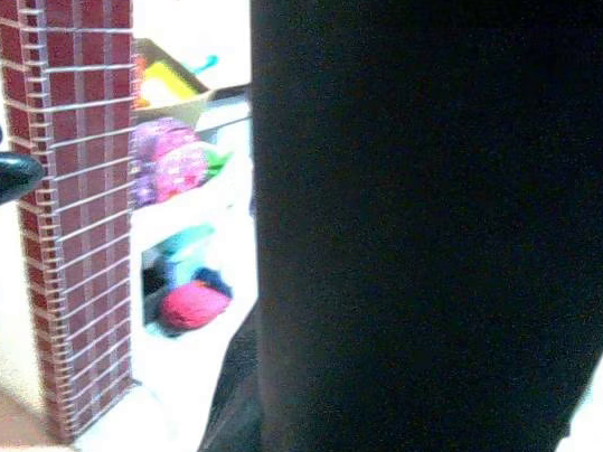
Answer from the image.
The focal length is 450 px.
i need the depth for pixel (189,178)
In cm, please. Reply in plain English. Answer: It's about 100.5cm away.
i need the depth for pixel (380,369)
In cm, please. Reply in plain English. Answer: It's about 6.4cm away.
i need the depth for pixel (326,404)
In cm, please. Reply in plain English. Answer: It's about 6.7cm away.
